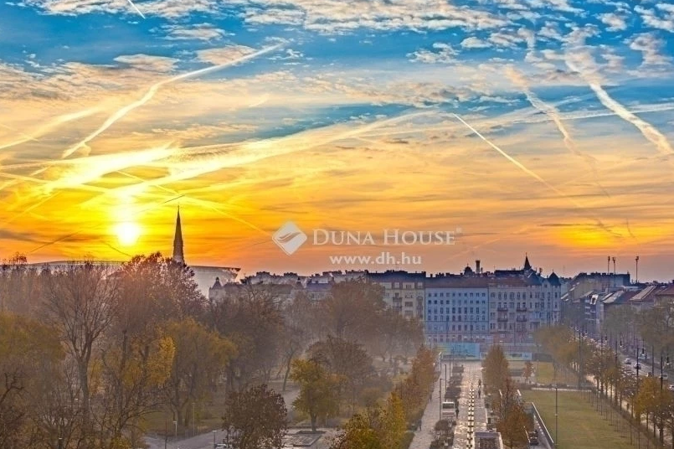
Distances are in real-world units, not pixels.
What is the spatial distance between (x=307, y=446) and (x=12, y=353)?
21.1 meters

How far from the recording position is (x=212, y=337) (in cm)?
7645

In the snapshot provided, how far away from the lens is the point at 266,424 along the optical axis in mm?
54691

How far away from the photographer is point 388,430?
53805mm

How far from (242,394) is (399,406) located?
1024 centimetres

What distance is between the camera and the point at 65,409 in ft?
172

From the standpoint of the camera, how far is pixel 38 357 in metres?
61.1

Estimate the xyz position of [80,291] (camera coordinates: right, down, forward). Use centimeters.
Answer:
(-1820, 480, 6615)

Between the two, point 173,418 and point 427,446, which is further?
point 173,418

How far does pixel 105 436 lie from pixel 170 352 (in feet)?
39.7

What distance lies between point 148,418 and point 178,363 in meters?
7.89

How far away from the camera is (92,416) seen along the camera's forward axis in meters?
62.3

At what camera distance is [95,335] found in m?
62.6

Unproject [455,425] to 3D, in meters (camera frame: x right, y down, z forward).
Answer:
(9.56, 16.32, 74.25)

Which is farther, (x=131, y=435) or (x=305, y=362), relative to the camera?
(x=305, y=362)

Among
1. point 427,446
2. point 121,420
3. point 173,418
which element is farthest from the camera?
point 173,418

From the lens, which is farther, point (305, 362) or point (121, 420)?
point (305, 362)

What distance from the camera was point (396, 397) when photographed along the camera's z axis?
199 feet

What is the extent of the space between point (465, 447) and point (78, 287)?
29.5 metres

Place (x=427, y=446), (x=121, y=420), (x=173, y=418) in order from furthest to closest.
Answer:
1. (x=173, y=418)
2. (x=427, y=446)
3. (x=121, y=420)

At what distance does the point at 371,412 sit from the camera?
56003 millimetres

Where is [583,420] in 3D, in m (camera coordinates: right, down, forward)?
(20.59, 16.36, 76.34)

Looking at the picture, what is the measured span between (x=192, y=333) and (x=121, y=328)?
7597 millimetres
